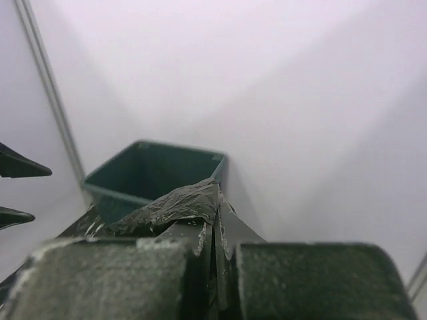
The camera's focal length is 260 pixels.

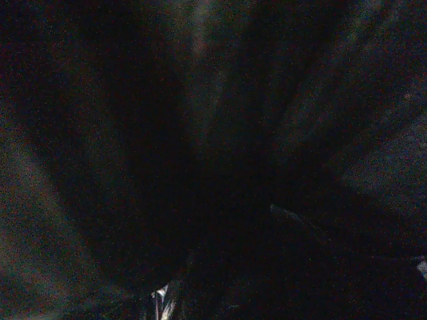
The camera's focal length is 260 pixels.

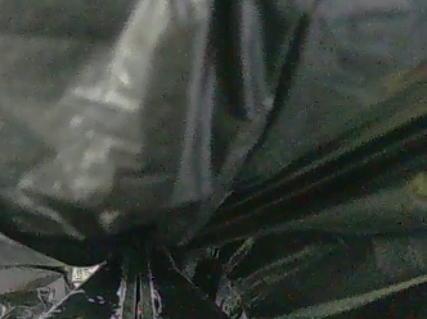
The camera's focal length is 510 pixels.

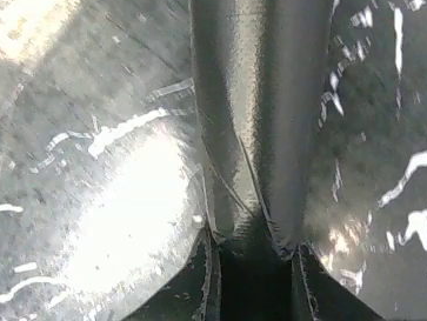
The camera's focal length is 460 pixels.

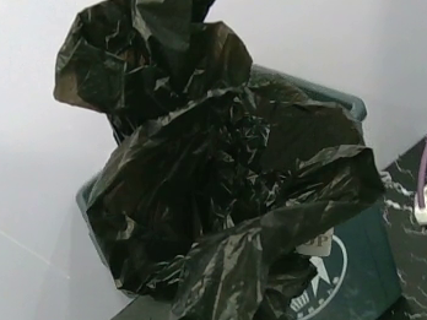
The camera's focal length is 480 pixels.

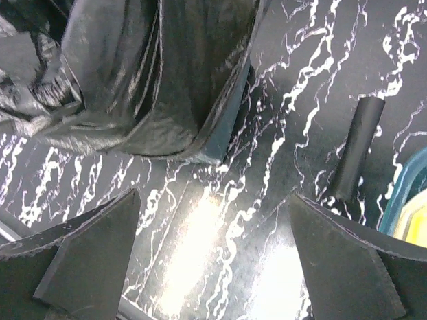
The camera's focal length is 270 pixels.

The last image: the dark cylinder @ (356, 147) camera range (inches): 15.0
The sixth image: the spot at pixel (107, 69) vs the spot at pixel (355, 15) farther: spot at pixel (355, 15)
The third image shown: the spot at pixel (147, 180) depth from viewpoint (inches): 3.8
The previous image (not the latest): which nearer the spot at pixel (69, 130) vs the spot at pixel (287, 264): spot at pixel (287, 264)
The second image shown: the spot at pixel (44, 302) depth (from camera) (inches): 2.2
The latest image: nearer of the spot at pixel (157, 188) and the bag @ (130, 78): bag @ (130, 78)
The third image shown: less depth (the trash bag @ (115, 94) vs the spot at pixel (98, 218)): trash bag @ (115, 94)
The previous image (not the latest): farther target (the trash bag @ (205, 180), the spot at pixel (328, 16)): spot at pixel (328, 16)
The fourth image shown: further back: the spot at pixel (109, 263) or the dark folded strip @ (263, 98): spot at pixel (109, 263)
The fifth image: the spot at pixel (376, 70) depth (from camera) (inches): 32.7
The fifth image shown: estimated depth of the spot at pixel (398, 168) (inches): 35.4
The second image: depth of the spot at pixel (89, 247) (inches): 2.1
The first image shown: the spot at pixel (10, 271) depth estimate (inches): 1.3
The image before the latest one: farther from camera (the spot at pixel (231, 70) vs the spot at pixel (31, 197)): spot at pixel (31, 197)
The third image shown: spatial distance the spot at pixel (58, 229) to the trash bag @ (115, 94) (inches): 1.6
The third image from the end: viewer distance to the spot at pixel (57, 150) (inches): 5.9
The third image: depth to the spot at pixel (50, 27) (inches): 3.0
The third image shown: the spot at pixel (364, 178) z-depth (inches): 4.3
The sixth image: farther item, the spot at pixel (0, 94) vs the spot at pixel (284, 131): spot at pixel (284, 131)
